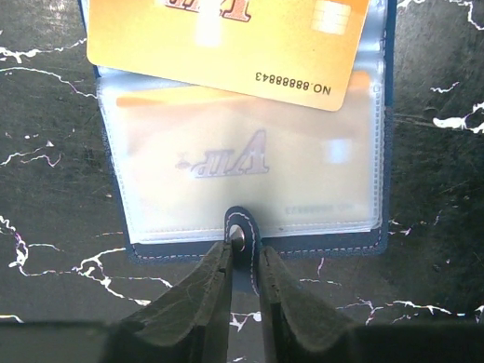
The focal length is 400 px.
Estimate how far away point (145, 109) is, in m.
0.139
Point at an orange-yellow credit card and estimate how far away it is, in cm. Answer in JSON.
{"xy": [252, 36], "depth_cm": 12.6}
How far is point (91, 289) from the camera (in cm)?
18.0
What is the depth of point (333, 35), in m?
0.124
